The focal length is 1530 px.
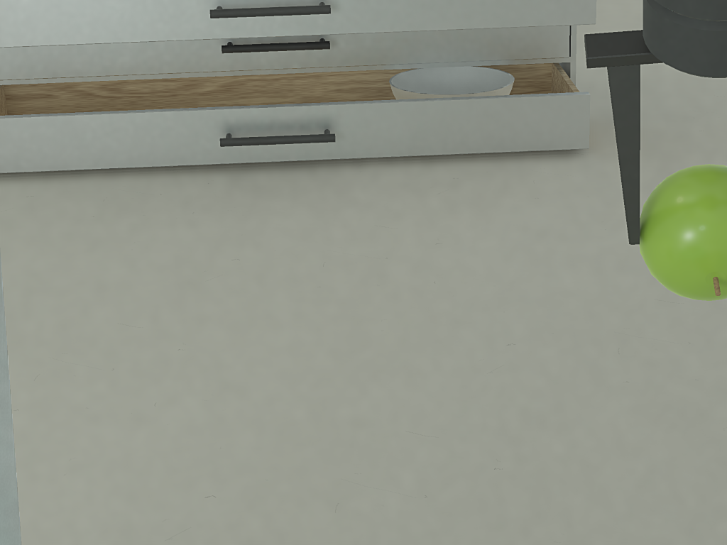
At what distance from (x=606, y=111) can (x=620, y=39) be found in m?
1.608

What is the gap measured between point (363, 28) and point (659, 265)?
1.247 meters

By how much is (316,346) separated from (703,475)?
16.38 inches

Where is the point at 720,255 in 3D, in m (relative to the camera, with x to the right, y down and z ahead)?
(0.166, -0.008, 0.711)

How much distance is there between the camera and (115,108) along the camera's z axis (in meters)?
2.244

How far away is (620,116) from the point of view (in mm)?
676

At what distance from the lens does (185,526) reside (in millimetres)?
1146

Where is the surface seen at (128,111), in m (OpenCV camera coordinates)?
(-0.306, -0.209, 1.989)

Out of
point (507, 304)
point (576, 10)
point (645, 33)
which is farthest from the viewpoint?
point (576, 10)

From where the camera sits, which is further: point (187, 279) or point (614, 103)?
point (187, 279)

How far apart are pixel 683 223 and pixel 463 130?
1309mm

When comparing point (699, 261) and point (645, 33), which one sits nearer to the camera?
point (645, 33)

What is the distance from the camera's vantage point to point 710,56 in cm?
62.1

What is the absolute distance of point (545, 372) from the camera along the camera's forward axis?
1.386m

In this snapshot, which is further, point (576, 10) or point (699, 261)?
point (576, 10)

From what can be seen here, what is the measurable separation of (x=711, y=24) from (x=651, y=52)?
4.1 cm

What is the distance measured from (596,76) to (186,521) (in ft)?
4.837

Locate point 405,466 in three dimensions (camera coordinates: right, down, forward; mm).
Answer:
(33, 155, 1225)

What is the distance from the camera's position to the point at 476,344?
1451mm

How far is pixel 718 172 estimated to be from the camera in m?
0.724

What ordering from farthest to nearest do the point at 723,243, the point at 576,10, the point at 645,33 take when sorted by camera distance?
the point at 576,10, the point at 723,243, the point at 645,33

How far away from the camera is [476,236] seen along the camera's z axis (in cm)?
174.1

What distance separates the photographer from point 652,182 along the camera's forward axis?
6.269 feet
